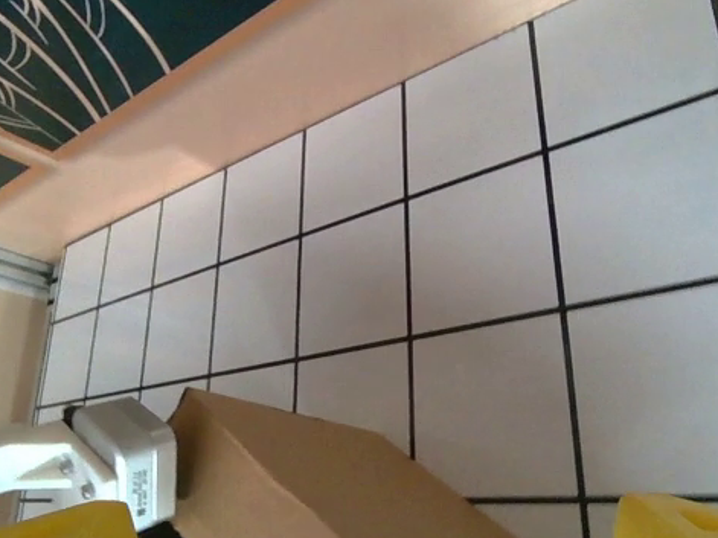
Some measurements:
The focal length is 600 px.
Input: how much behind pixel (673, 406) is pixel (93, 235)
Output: 42.3cm
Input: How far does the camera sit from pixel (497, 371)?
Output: 34.2cm
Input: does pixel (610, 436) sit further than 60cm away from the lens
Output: no
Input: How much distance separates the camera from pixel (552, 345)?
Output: 32.7cm
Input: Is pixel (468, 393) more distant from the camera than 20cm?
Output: yes
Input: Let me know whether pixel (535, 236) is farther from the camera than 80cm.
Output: no
